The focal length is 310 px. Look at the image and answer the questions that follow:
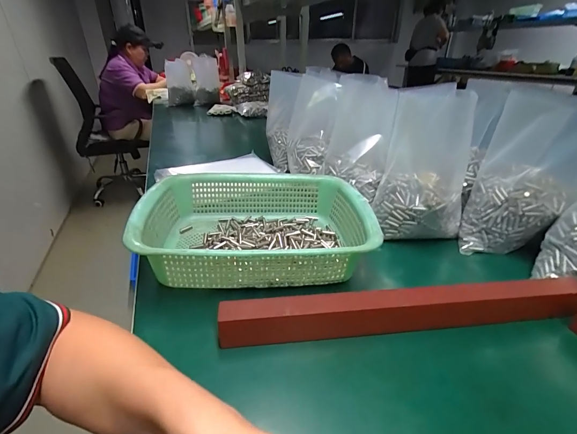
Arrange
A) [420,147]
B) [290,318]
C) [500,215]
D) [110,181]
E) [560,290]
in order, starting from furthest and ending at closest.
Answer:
[110,181] > [420,147] > [500,215] > [560,290] > [290,318]

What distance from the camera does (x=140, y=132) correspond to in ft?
6.694

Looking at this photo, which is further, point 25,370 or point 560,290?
point 560,290

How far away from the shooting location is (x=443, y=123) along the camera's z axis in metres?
0.481

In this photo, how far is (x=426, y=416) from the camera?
9.93 inches

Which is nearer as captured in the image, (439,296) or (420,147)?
(439,296)

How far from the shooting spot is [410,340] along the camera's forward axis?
1.041ft

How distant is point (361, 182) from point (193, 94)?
1.163 m

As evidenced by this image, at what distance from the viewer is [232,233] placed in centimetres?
47.4

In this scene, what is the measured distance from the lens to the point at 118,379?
21.3 centimetres

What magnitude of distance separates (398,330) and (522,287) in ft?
0.474

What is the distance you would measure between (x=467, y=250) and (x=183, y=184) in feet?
1.459

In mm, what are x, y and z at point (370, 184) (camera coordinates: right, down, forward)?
(140, -56, 529)

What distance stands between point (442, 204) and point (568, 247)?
146 millimetres

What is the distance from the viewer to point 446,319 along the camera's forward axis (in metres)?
0.329

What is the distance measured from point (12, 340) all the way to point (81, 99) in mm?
1878

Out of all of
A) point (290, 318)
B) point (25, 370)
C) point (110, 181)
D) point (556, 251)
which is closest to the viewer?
point (25, 370)

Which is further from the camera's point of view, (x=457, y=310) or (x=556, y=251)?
(x=556, y=251)

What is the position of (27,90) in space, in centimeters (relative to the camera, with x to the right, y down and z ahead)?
(-145.0, -70.1, 171.5)

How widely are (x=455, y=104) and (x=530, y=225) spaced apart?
20.2 centimetres

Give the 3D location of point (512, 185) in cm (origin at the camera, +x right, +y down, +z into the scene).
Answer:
(31.3, -4.5, 43.2)

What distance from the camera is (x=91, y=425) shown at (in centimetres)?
22.4

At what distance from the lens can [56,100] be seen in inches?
67.31
